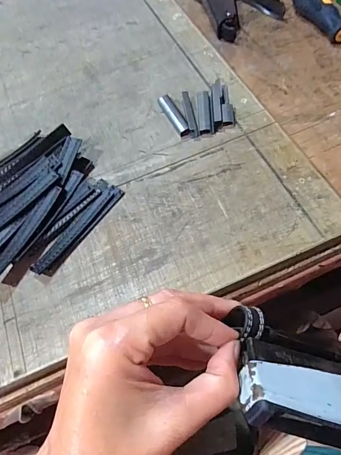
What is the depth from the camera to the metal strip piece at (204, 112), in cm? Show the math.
Edges: (202, 91), (205, 133)
True size parallel to the image plane ≈ 4.2 cm
Size in the image = √((205 − 202)² + (133 − 91)²) = 42 px
Focal length ≈ 340 px
Depth = focal length × true size ÷ size in the image = 340 × 4.2 ÷ 42 = 34.0 cm
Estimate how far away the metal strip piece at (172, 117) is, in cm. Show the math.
Edges: (160, 96), (188, 135)
True size parallel to the image plane ≈ 4.8 cm
Size in the image = √((188 − 160)² + (135 − 96)²) = 48 px
Depth = focal length × true size ÷ size in the image = 340 × 4.8 ÷ 48 = 34.0 cm
